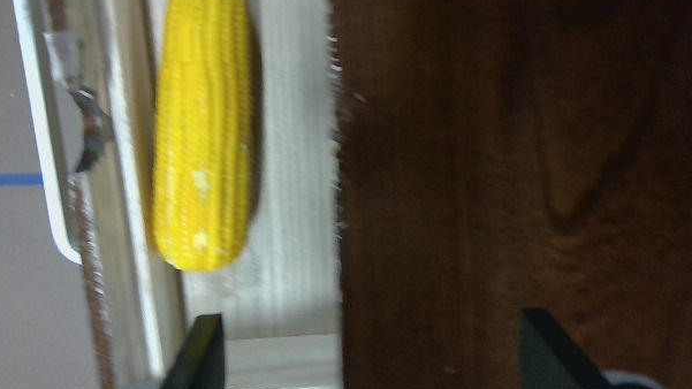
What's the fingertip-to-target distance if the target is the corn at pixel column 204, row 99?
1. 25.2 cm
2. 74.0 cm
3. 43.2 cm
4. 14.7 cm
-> 4
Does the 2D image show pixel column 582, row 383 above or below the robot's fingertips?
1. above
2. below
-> 2
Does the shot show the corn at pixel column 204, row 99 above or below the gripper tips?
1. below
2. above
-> 2
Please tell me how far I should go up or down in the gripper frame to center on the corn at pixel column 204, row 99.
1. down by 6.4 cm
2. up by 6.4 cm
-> 2
